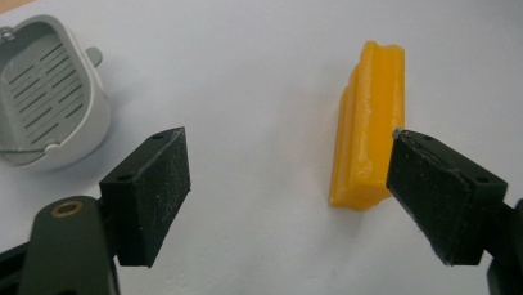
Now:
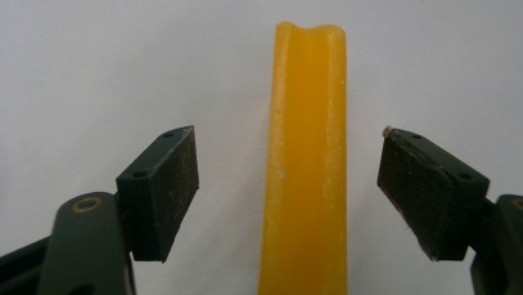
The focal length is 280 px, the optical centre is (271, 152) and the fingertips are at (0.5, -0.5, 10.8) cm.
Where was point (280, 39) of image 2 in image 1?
[366, 53]
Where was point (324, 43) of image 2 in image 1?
[392, 57]
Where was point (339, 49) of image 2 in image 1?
[401, 61]
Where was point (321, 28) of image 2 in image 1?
[391, 47]
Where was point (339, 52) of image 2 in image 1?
[401, 62]
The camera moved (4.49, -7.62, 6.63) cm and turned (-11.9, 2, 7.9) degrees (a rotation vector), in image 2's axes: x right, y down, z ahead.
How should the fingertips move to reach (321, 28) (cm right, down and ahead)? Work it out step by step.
Same point in image 1: (391, 47)
Lens distortion: small
Without the rotation = (391, 47) rotated by (11.9, -2, -7.9) degrees = (371, -41)
Shift in y = -41 - 28 = -69 px
Pixels from centre = -41 - 152 = -193 px
Depth = (focal length * move down - pixels from centre * move ahead) / shift = (280 * (-7.62) - (-193) * 6.63) / (-69) = (-2133.6 - (-1279.59)) / (-69) = -854.01 / (-69) = 12.4 cm
Right of the camera = (x - centre x) * depth / focal length = (321 - 271) * 12.4 / 280 = 2.2 cm
Down from the camera = (y - centre y) * depth / focal length = (28 - 152) * 12.4 / 280 = -5.5 cm
Offset = (right, down, depth) - fingertips = (2.2, -5.5, 12.4) - (0.5, -0.5, 10.8) = (1.7, -5.0, 1.6) cm
Is that point where the fingertips would close? no
